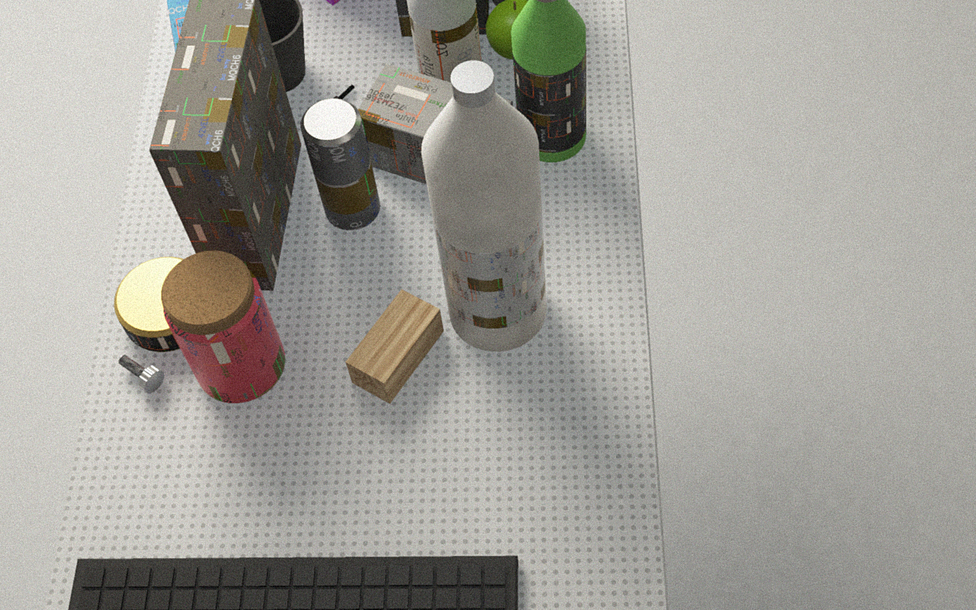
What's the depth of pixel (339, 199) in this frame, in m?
1.188

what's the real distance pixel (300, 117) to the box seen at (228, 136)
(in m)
0.269

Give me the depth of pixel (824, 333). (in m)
1.999

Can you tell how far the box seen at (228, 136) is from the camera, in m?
1.048

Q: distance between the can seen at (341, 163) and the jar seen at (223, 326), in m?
0.193

